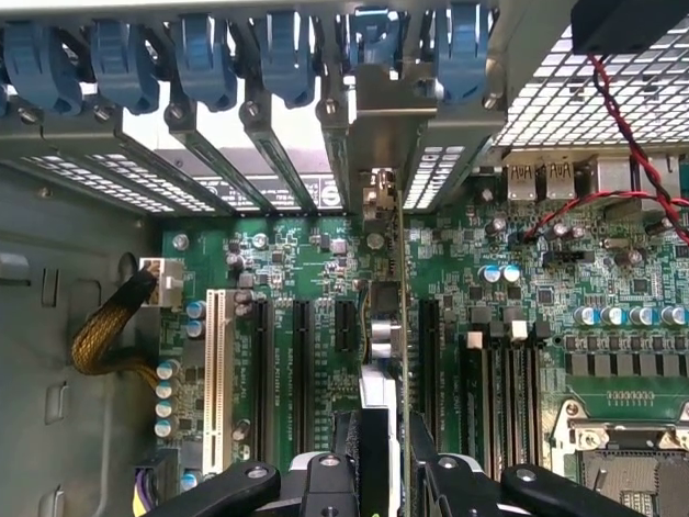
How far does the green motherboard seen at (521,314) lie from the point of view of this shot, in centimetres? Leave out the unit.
20.8
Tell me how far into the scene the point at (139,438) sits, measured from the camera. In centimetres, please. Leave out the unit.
21.2
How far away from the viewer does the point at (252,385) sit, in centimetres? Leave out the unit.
21.3
